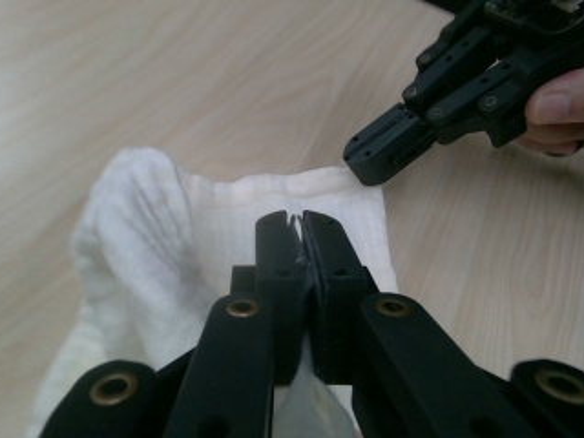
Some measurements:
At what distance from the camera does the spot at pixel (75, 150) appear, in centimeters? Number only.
20.3
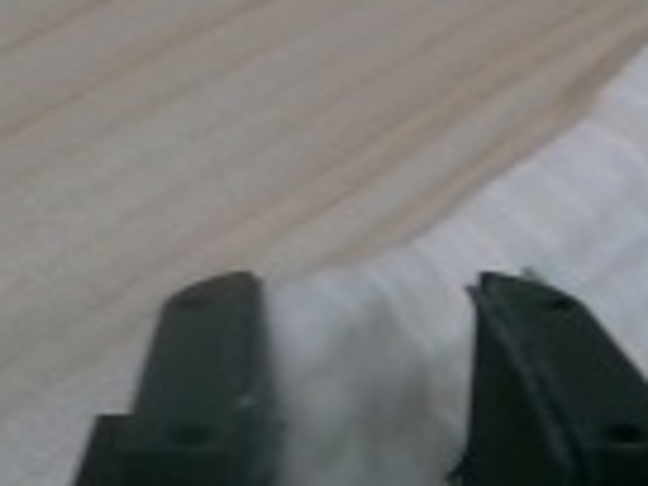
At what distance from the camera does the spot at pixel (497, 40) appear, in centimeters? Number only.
15.5
